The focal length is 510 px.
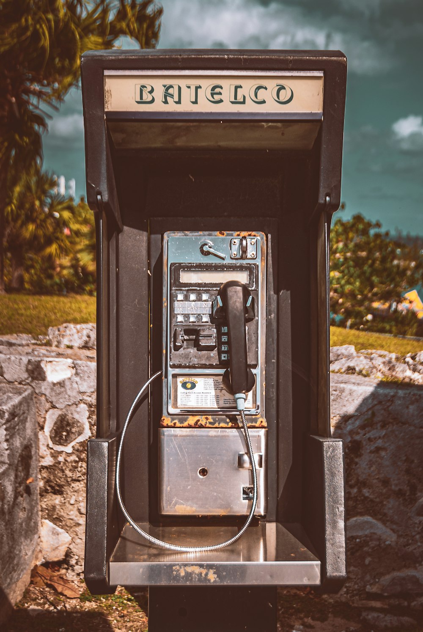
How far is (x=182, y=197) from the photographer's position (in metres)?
1.82

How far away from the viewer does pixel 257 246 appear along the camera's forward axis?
1702 millimetres

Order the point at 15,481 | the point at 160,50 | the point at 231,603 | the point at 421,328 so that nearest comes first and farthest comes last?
the point at 160,50
the point at 231,603
the point at 15,481
the point at 421,328

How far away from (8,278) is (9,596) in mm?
1907

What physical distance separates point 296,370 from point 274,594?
77 centimetres

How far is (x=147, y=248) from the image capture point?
1802 millimetres

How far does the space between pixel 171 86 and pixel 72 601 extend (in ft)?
7.75

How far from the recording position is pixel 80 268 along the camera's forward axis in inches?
139

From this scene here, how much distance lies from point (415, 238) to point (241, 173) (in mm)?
1878

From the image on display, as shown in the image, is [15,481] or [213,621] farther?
[15,481]

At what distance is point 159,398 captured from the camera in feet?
5.80

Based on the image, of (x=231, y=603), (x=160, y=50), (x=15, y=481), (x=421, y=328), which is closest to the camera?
(x=160, y=50)

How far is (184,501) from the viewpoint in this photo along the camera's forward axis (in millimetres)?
1670

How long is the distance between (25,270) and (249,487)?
2.45 m

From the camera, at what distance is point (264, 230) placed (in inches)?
70.0

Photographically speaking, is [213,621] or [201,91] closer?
[201,91]

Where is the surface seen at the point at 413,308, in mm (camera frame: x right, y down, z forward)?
(1228, -48, 3107)

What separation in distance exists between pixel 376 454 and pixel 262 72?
1822mm

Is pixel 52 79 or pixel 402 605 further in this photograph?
pixel 52 79

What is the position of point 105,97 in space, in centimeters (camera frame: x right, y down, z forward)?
(-31, -64, 149)

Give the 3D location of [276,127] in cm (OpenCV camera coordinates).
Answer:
(20, -59, 159)

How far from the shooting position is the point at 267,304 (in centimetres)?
177

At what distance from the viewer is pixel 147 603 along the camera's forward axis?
2.56 m
